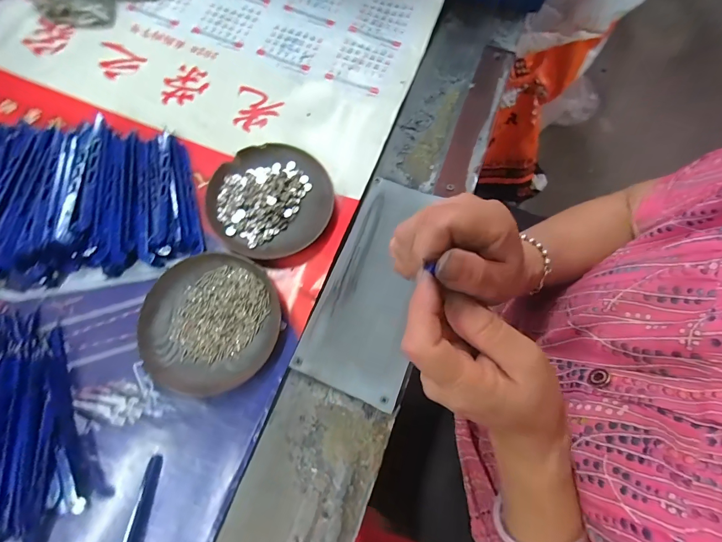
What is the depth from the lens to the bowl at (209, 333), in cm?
31.0
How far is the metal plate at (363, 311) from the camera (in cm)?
32.5
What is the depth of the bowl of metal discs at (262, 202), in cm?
33.9
